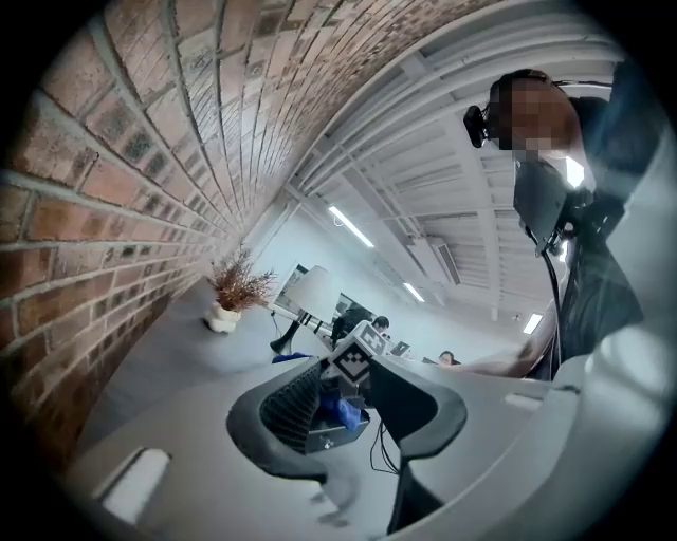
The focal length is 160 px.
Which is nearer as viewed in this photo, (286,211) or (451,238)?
(451,238)

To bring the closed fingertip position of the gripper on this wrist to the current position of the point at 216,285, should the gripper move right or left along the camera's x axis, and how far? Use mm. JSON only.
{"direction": "left", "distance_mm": 373}

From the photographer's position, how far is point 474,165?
3.939 ft

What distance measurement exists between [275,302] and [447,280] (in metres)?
4.12

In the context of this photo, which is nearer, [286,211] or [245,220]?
[245,220]

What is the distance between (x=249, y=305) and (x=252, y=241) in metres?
3.33

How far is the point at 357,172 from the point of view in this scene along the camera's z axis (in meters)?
2.29

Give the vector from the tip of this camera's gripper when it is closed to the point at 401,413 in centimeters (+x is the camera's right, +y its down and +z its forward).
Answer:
(2.5, 2.5, -4.1)

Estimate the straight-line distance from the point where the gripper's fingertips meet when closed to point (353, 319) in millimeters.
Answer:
2556

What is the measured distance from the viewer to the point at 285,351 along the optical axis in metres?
0.57

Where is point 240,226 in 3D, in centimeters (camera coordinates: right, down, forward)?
(-113.0, -51.5, 156.5)

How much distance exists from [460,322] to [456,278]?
151.7cm

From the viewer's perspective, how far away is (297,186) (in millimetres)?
3044

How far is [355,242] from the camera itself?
12.966 feet

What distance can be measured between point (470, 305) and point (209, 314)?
5.14 m

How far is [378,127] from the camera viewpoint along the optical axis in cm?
117.3

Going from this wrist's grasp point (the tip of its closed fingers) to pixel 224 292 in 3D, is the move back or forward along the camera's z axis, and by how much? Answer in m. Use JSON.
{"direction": "forward", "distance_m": 0.291}

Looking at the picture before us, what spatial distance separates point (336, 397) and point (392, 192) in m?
2.64

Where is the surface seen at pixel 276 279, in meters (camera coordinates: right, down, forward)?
(-1.579, 0.157, 3.667)

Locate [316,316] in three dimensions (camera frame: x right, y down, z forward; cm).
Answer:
(-9.1, 15.3, 54.8)

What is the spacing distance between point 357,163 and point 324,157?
0.47 meters

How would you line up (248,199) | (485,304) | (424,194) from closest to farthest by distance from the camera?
(248,199) → (424,194) → (485,304)

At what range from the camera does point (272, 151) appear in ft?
2.28

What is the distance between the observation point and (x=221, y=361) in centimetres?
31.5

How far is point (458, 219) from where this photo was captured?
208.9 cm

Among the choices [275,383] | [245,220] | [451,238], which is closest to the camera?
[275,383]
